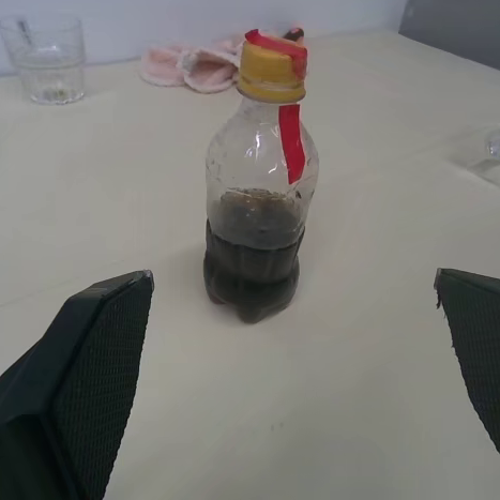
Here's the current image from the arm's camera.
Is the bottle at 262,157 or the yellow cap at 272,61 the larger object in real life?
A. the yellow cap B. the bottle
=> B.
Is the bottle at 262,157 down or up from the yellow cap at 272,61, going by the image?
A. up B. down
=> B.
